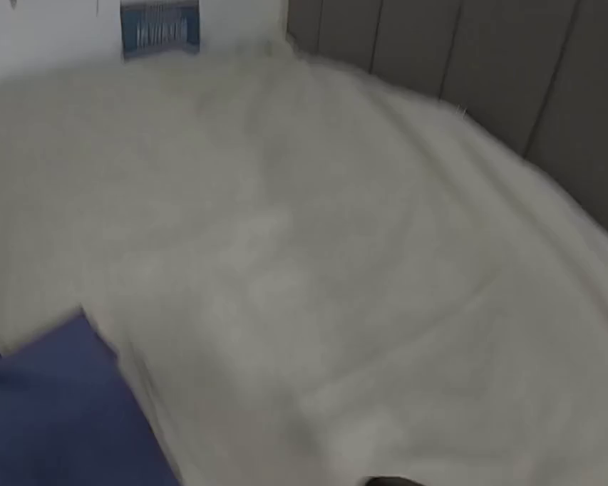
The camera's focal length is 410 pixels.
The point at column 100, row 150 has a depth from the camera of 353 mm.
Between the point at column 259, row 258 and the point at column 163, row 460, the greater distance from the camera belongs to the point at column 259, row 258.
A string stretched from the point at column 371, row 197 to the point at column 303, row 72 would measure 361 mm.
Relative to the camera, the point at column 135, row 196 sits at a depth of 298 mm.
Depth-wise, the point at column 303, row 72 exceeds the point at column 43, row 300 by 415 mm.
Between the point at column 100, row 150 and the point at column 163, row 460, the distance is 306 mm.
